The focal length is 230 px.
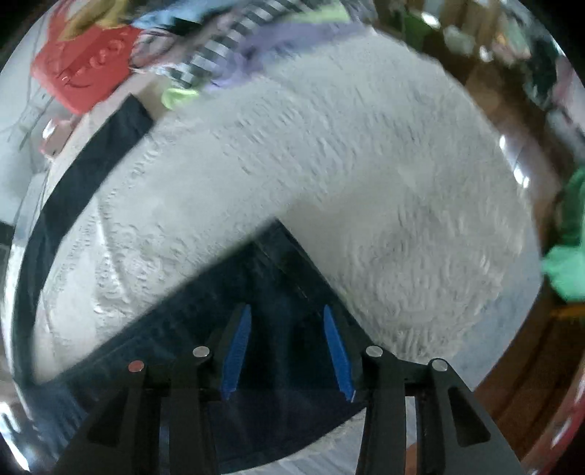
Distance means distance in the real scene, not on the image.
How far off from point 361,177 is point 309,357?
0.13m

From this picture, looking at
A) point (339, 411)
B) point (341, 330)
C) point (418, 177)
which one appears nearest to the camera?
point (341, 330)

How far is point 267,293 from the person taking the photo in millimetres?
154

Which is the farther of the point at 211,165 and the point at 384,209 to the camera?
the point at 211,165

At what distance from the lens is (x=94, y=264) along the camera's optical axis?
0.678 feet

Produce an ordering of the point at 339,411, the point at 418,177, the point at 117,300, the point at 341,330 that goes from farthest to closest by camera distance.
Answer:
the point at 117,300 → the point at 418,177 → the point at 339,411 → the point at 341,330

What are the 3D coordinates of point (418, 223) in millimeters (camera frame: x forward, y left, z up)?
(143, -92, 19)

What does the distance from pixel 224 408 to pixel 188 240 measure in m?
0.14

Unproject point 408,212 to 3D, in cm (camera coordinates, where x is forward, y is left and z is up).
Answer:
(14.6, -8.6, 2.6)

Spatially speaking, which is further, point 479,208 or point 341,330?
point 479,208

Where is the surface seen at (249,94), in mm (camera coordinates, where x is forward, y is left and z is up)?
(206, 44, 171)

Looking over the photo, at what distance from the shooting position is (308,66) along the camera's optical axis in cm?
20.0

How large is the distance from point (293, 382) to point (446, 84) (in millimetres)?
338

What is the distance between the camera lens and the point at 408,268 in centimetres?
13.9

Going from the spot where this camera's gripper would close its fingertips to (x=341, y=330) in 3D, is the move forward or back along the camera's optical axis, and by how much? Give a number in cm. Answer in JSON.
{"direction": "back", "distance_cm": 3.4}

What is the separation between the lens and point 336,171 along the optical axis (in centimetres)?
16.4

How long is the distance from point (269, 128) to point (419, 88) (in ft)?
0.56

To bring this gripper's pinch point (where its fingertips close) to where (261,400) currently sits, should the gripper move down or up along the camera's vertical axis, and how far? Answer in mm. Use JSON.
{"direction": "down", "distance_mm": 71}

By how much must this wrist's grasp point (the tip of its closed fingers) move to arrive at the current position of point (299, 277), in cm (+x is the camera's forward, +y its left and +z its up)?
(2.3, -0.6, 1.7)

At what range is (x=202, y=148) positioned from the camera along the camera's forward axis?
0.655 ft

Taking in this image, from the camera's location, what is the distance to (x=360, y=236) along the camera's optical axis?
15.0cm

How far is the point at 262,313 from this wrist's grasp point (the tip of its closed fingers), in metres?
0.03

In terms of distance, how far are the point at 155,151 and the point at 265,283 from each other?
8.27 inches

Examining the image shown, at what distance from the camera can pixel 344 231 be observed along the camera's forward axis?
0.503 ft

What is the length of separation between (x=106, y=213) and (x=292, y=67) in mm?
294

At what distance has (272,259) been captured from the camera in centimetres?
15.9

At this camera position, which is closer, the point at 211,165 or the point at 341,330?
the point at 341,330
